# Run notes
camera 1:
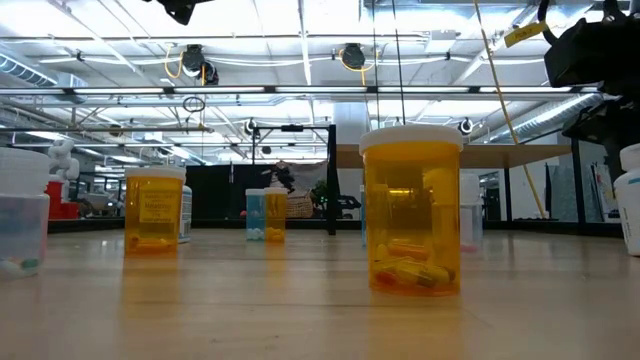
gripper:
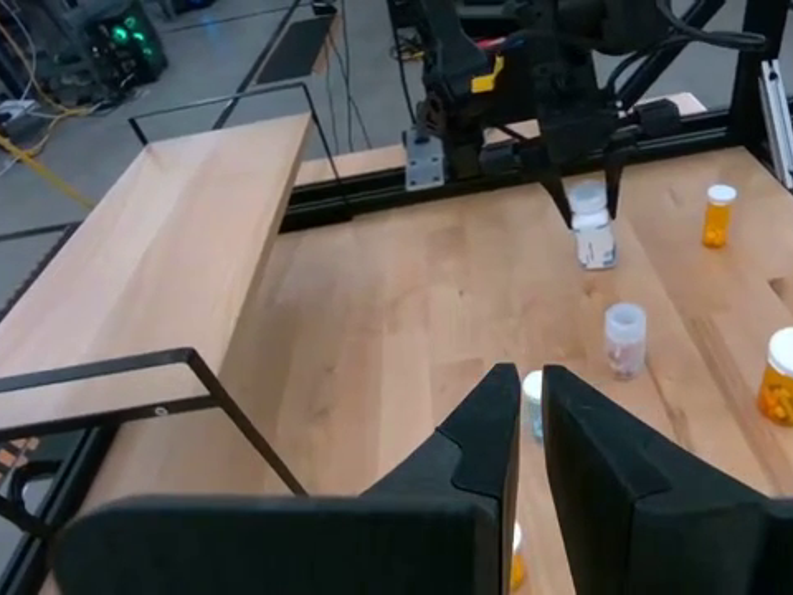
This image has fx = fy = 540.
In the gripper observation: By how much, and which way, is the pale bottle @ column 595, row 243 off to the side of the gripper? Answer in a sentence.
Lining my fingers up with the pale bottle @ column 595, row 243 takes a sideways move of 10.5 cm right.
